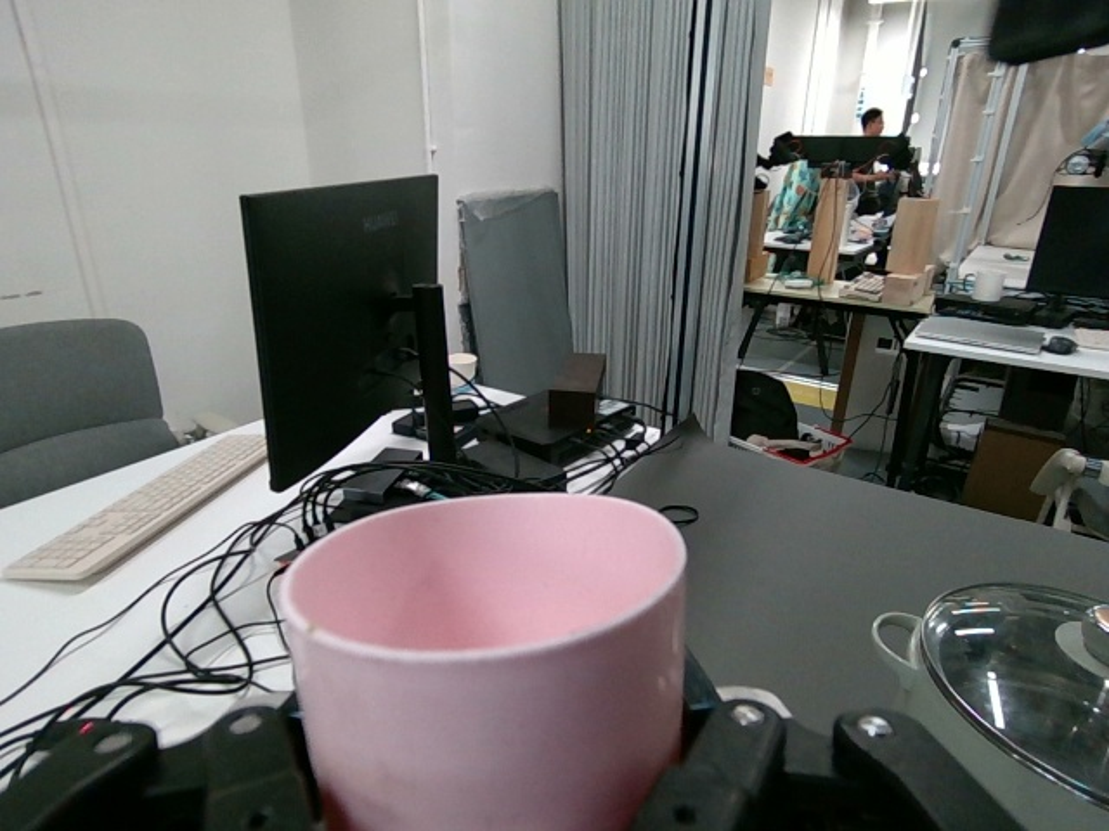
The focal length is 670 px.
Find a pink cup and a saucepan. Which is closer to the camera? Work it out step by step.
Pink cup: at (532, 693), depth ≈ 9.1 cm
Saucepan: at (1002, 665), depth ≈ 49.5 cm
Comparison: 9.1 < 49.5
Closer: pink cup
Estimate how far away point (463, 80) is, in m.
2.050
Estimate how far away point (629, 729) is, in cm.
10.0
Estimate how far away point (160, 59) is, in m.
2.008
